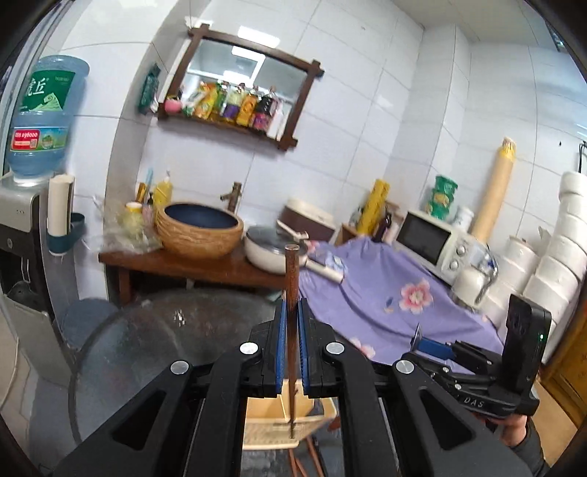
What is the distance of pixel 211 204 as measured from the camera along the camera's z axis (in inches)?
44.79

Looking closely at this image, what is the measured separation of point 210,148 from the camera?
101.6 cm

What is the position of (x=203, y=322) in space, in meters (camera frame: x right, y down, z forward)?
(-0.244, 0.206, 0.558)

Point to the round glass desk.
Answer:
(146, 337)

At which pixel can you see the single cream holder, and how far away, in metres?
(282, 421), 0.228 metres

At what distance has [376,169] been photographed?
1.407 m

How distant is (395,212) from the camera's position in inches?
48.37

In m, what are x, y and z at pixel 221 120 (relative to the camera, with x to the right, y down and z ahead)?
(-0.342, -0.601, 0.908)

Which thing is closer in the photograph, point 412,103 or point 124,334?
point 124,334

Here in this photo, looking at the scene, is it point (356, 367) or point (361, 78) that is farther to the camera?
point (361, 78)

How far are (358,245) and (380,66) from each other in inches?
48.91

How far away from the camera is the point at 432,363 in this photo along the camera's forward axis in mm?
166

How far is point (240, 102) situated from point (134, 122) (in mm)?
506

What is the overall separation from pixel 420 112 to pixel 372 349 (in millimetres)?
1467

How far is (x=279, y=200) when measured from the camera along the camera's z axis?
1270 mm

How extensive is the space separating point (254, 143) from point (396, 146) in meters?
0.973

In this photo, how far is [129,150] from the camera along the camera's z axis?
0.704 metres

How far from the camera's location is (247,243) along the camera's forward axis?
0.929 m

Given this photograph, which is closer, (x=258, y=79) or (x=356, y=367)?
(x=356, y=367)
